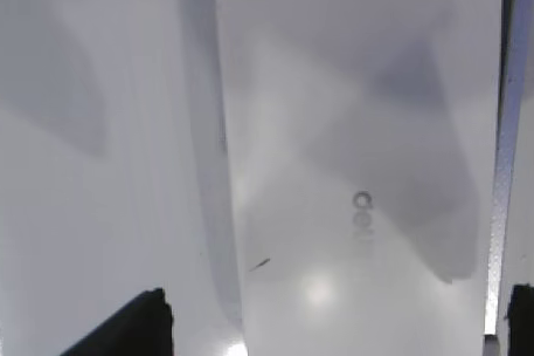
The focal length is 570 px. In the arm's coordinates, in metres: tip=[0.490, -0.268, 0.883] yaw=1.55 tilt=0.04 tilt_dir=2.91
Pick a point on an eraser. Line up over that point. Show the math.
Eraser: pixel (358, 190)
Going straight down, the gripper lands at: (334, 264)
Error right in the image ≈ 0.007 m
Error up in the image ≈ 0.020 m
Image right, in the arm's axes = (cos(yaw), sin(yaw)) = (cos(1.55), sin(1.55)) = (0.021, 1.000)
Image up, in the arm's axes = (-sin(yaw), cos(yaw)) = (-1.000, 0.021)
Move = error right * image right + error up * image up = 0.007 * (0.021, 1.000) + 0.020 * (-1.000, 0.021) = (-0.020, 0.007) m
New position = tip + move = (0.490, -0.268) + (-0.020, 0.007) = (0.470, -0.261) m
Length of the move = sqrt((-0.020)^2 + 0.007^2) = 0.021 m
Lined up before moving (within 0.02 m)? 0.021 >= 0.02, so no
